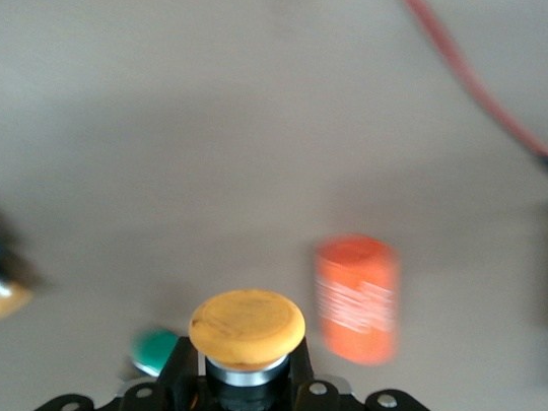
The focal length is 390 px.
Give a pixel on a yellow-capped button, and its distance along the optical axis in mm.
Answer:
(247, 325), 128 mm

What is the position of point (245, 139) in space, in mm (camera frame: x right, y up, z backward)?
(-20, 44, -265)

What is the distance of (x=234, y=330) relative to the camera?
4.97 inches

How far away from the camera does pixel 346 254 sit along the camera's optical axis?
0.882 ft

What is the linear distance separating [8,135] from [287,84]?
0.189 m

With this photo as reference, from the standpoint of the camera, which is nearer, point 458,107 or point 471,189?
point 458,107

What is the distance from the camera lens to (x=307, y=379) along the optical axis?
0.125 metres

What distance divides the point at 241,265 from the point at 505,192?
200mm

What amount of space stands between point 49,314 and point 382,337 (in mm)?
262

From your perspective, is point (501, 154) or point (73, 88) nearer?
point (73, 88)

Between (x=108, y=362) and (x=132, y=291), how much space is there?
0.079 m

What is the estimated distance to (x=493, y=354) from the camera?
1.112 feet

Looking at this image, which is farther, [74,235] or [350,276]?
[74,235]

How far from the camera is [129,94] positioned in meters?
0.252

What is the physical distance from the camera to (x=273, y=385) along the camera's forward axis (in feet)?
0.399

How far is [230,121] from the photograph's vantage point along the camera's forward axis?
26.0 cm

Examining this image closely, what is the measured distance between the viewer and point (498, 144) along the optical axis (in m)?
0.270

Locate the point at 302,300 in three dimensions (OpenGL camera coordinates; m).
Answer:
(0.023, -0.076, -0.315)
